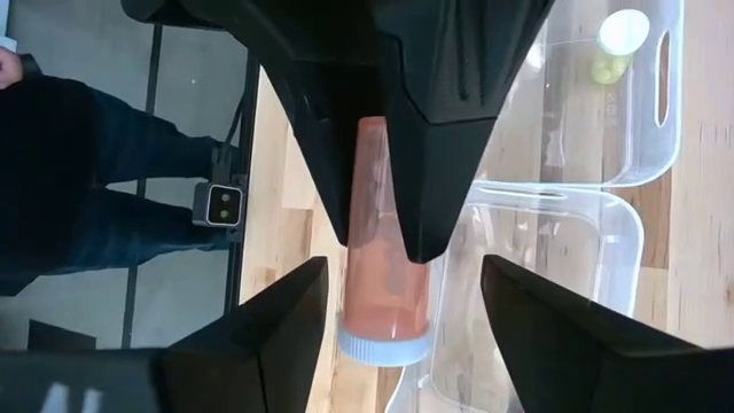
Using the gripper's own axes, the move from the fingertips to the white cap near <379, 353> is 9 mm to the left, 13 mm down and 20 mm back.
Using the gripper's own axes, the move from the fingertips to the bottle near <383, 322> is 8 mm to the left, 5 mm down and 17 mm back.
